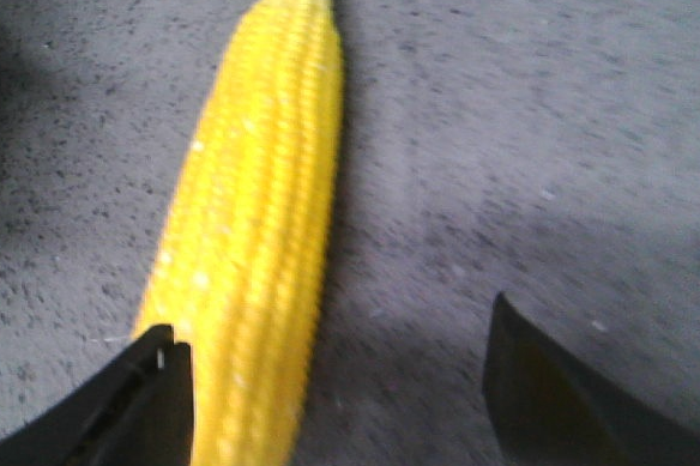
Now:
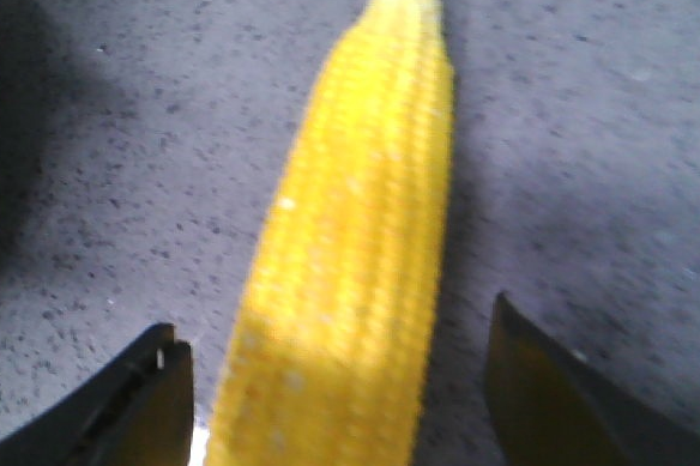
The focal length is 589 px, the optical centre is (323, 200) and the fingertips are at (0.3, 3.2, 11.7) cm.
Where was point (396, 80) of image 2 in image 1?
[286, 42]
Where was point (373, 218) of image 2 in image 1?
[265, 149]
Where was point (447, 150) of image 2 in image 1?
[333, 98]
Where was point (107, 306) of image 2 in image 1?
[54, 262]
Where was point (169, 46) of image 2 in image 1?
[107, 38]
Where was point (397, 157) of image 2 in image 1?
[286, 101]
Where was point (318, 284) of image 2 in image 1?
[219, 204]
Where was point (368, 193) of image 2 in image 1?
[261, 130]
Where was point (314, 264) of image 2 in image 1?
[216, 188]
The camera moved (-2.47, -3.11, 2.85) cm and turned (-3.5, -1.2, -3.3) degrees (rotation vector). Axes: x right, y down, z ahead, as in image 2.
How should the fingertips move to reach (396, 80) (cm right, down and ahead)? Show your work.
Same point in image 1: (286, 42)
Lens distortion: small
With the camera's turn undone = (286, 42) rotated by (3.5, 1.2, 3.3) degrees = (308, 1)
Shift in x = 308 − 396 = -88 px
Pixels from centre = 308 − 323 = -15 px
Depth = (focal length × move right − pixels from centre × move ahead) / shift = (589 × (-2.47) − (-15) × 2.85) / (-88) = (-1454.83 − (-42.75)) / (-88) = -1412.08 / (-88) = 16.0 cm
Right of the camera = (x − centre x) × depth / focal length = (396 − 323) × 16.0 / 589 = 2.0 cm
Down from the camera = (y − centre y) × depth / focal length = (80 − 200) × 16.0 / 589 = -3.3 cm
From the fingertips = (right, down, depth) − fingertips = (2.0, -3.3, 16.0) − (0.3, 3.2, 11.7) = (1.7, -6.5, 4.3) cm
If I closed now, would that point be between the fingertips? no
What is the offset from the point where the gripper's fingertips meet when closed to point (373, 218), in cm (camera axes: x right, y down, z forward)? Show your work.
Same point in image 1: (265, 149)
Lens distortion: small
With the camera's turn undone = (265, 149) rotated by (3.5, 1.2, 3.3) degrees = (281, 110)
Shift in y = 110 − 218 = -108 px
Pixels from centre = 110 − 200 = -90 px
Depth = (focal length × move down − pixels from centre × move ahead) / shift = (589 × (-3.11) − (-90) × 2.85) / (-108) = (-1831.79 − (-256.5)) / (-108) = -1575.29 / (-108) = 14.6 cm
Right of the camera = (x − centre x) × depth / focal length = (373 − 323) × 14.6 / 589 = 1.2 cm
Down from the camera = (y − centre y) × depth / focal length = (218 − 200) × 14.6 / 589 = 0.4 cm
From the fingertips = (right, down, depth) − fingertips = (1.2, 0.4, 14.6) − (0.3, 3.2, 11.7) = (0.9, -2.8, 2.9) cm
If I closed now, would that point be between the fingertips? no
